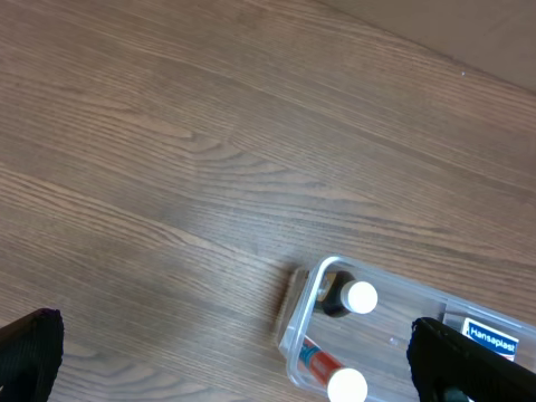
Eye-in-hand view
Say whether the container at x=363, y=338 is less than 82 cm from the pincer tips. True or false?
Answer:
true
